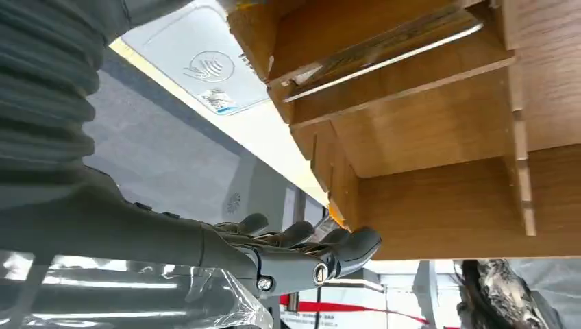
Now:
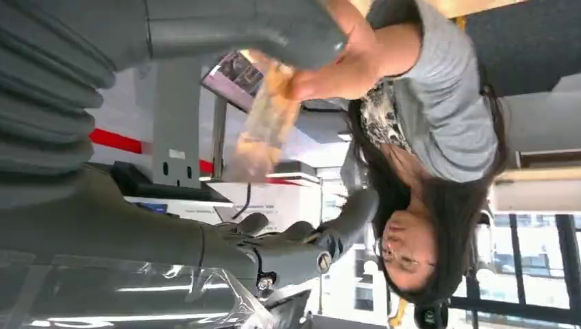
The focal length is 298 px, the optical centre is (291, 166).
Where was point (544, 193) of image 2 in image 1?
out of view
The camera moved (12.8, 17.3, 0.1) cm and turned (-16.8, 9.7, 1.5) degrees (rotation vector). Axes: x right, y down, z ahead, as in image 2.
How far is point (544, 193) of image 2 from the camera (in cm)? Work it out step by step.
In image 1: out of view, so can't triangulate
Depth by eye ≈ 180.0 cm
